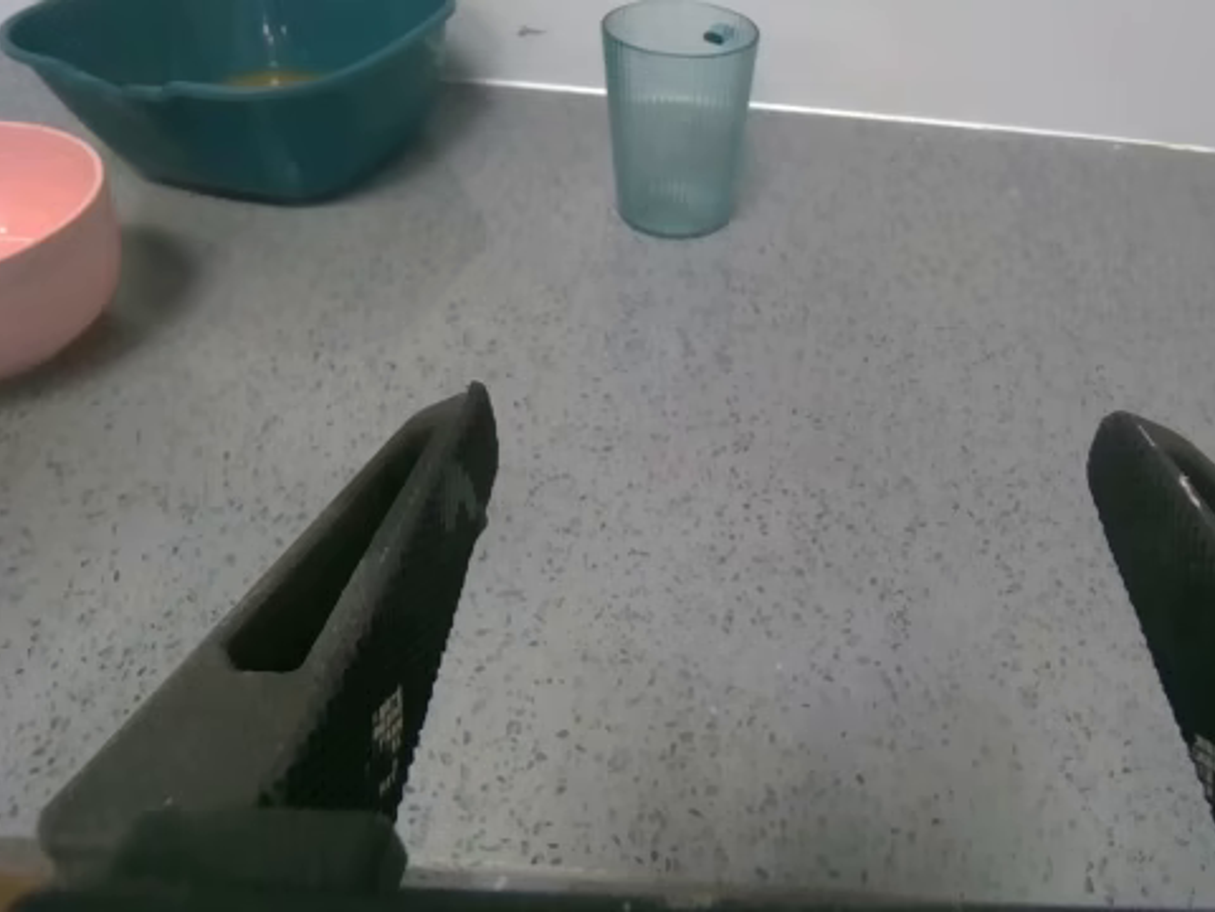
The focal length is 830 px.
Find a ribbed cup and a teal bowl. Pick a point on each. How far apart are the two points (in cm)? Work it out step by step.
Ribbed cup: at (682, 138), depth ~ 44.0 cm
Teal bowl: at (254, 100), depth ~ 41.5 cm
Difference in the image plane ~ 21.7 cm
Depth difference = 44.0 - 41.5 = 2.5 cm
Distance = sqrt(difference in the image plane**2 + depth difference**2) = sqrt(21.7**2 + 2.5**2) = 21.8 cm
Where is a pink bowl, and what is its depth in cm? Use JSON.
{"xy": [16, 216], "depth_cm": 39.3}
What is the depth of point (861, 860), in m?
0.249
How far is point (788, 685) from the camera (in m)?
0.290
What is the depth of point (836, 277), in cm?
47.2
